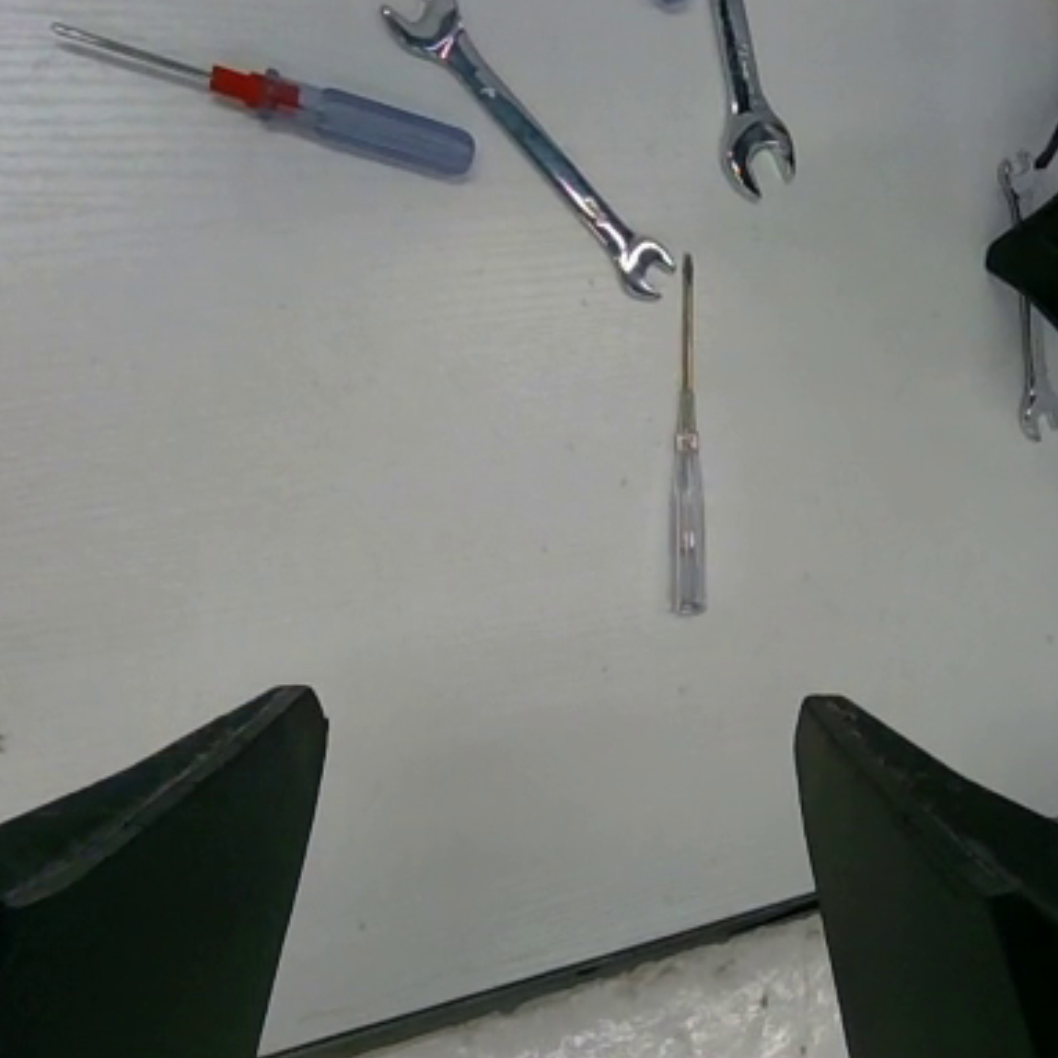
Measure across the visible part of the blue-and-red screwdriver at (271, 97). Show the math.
Actual span ≈ 12.9 cm
Edge pixels: (53, 28), (471, 161)
Span in the image = √((471 − 53)² + (161 − 28)²) = 439 px
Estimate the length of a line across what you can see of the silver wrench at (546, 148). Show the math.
Actual span ≈ 11.3 cm
Edge pixels: (421, 11), (652, 264)
Span in the image = √((652 − 421)² + (264 − 11)²) = 343 px
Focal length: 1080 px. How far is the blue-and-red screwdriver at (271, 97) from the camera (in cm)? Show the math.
Distance from the camera = focal length × actual span ÷ span in the image = 1080 × 12.9 ÷ 439 = 31.7 cm
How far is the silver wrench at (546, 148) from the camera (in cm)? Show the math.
Distance from the camera = focal length × actual span ÷ span in the image = 1080 × 11.3 ÷ 343 = 35.6 cm
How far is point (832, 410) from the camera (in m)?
0.439
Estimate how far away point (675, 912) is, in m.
0.453
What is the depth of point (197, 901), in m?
0.106
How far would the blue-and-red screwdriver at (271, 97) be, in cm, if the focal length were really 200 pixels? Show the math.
Distance from the camera = focal length × actual span ÷ span in the image = 200 × 12.9 ÷ 439 = 5.9 cm
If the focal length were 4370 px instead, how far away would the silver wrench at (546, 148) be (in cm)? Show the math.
Distance from the camera = focal length × actual span ÷ span in the image = 4370 × 11.3 ÷ 343 = 144.0 cm
